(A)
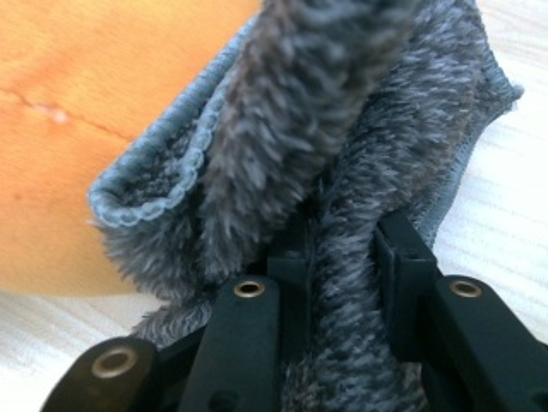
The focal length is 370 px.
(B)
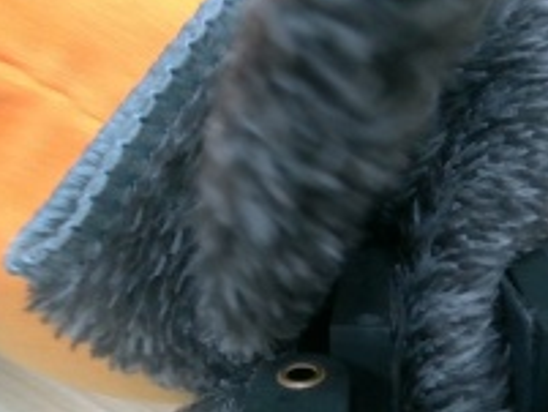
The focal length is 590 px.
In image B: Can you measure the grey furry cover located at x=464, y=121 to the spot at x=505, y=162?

0.9 cm

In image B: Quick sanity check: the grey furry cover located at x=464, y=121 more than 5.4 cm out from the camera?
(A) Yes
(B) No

(A) Yes

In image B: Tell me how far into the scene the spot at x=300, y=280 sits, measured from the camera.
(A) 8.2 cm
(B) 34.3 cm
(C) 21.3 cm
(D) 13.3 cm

(A) 8.2 cm

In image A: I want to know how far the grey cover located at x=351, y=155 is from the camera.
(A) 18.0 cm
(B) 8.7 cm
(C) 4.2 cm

(B) 8.7 cm

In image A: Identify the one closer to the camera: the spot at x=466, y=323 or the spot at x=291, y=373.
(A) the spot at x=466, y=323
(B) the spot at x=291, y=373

(A) the spot at x=466, y=323

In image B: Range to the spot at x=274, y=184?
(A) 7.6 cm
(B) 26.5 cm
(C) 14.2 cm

(A) 7.6 cm

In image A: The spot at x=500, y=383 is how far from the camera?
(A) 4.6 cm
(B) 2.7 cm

(A) 4.6 cm

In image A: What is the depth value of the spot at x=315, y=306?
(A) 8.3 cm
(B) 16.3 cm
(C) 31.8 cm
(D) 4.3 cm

(A) 8.3 cm

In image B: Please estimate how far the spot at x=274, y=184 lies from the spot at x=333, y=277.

1.8 cm

